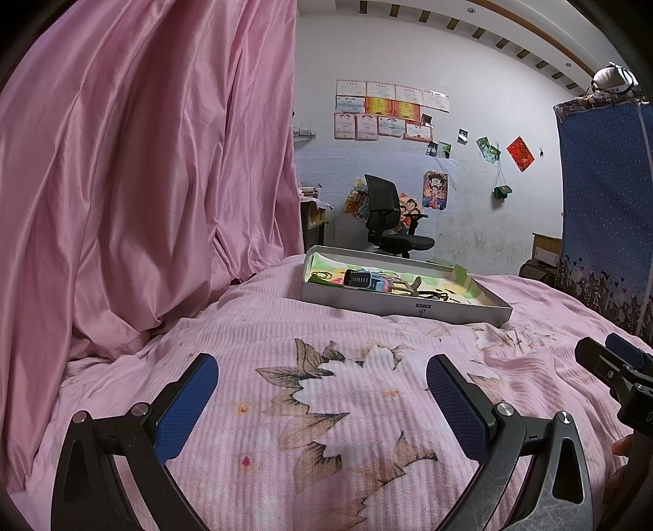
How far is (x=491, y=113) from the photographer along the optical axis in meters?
1.762

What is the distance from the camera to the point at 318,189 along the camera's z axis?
6.771 feet

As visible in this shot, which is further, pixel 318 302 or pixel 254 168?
pixel 254 168

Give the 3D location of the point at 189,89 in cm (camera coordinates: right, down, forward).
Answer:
(-34.8, -51.3, 44.1)

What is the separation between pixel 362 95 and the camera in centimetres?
191.0

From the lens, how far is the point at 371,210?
1.803 metres

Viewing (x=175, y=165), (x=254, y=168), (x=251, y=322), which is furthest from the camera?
(x=254, y=168)

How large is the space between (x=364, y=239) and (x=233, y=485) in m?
2.322

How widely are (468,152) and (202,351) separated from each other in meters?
2.715

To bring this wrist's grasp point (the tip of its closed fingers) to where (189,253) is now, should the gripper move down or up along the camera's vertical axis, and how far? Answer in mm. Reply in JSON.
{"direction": "up", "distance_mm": 91}

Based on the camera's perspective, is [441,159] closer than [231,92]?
No

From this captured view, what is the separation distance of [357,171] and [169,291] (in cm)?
212.8

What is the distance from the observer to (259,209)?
1.071 m

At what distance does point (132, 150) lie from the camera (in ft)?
1.136

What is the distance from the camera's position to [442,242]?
2.244 metres

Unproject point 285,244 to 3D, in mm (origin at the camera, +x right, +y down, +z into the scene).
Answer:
(-170, -182, 1144)

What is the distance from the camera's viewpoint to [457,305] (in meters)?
0.321

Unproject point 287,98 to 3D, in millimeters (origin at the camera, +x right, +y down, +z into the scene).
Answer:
(-196, -1037, 1113)

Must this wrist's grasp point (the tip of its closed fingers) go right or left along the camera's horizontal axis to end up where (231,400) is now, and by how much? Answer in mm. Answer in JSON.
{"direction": "left", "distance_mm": 61}

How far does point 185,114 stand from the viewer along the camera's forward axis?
379 millimetres

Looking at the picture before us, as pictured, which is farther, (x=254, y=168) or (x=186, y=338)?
(x=254, y=168)

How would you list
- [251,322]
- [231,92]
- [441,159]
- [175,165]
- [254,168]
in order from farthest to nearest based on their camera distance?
[441,159]
[254,168]
[231,92]
[175,165]
[251,322]

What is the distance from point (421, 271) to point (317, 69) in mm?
2517

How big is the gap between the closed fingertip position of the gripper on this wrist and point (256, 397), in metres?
0.063

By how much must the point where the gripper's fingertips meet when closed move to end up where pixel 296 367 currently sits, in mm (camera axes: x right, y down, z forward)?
(-19, 25, 45)

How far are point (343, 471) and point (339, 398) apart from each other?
0.163ft

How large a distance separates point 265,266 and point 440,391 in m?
0.814
